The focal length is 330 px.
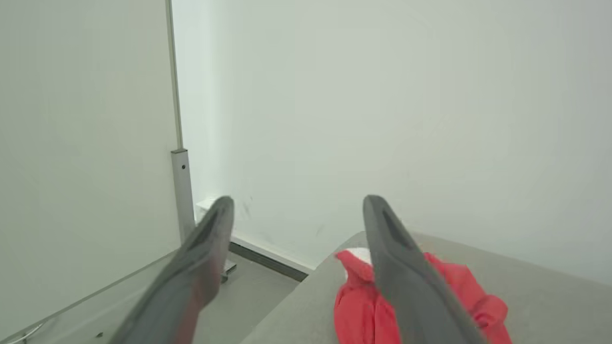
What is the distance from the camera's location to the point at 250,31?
2.658 feet

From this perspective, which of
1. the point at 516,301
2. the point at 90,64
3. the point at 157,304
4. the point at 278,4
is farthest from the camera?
the point at 278,4

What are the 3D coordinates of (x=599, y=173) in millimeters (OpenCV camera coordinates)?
(470, 3, 524)

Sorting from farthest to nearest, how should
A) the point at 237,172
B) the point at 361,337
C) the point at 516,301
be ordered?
the point at 237,172 → the point at 516,301 → the point at 361,337

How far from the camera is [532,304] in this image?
0.404 meters

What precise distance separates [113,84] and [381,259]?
2.496 feet

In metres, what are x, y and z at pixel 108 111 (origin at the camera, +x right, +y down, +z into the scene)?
(-0.422, -0.128, 0.671)

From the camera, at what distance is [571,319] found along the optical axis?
1.234 ft

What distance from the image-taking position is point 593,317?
382mm

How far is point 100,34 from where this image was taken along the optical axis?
24.74 inches

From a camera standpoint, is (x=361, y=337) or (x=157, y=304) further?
(x=361, y=337)

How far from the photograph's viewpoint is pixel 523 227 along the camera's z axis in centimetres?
59.7

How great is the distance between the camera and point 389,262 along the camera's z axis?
0.272 feet

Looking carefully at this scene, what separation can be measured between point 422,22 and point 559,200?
0.395 metres

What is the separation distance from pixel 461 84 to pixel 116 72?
69.3 centimetres

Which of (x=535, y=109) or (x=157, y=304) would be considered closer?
(x=157, y=304)

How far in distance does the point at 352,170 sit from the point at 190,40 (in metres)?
0.566

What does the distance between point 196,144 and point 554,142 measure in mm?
850

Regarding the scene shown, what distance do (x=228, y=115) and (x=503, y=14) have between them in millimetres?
671

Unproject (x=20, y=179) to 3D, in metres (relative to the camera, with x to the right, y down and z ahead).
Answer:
(-0.525, 0.015, 0.563)

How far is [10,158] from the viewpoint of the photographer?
54.2cm

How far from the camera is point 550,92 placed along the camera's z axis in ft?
1.762

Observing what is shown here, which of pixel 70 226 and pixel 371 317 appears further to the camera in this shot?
pixel 70 226
